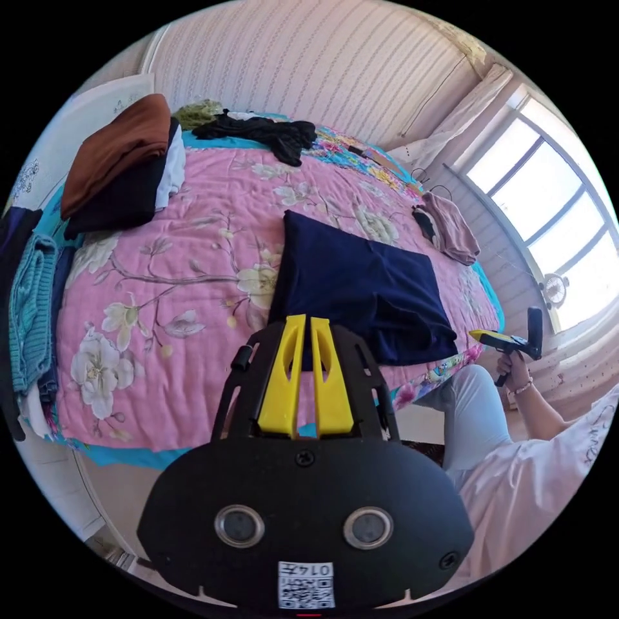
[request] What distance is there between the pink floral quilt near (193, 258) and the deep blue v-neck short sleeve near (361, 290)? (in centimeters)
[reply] Straight line: 31.9 centimeters.
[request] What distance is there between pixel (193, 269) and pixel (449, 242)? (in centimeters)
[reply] Straight line: 89.7 centimeters.
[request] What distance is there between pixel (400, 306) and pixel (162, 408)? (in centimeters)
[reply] Straight line: 47.9 centimeters.
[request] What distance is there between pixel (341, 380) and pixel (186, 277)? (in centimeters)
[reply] Straight line: 28.4 centimeters.
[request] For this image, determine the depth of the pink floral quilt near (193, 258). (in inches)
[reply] It's roughly 10.2 inches from the lens.
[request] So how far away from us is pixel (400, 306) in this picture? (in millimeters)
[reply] Approximately 387 millimeters.
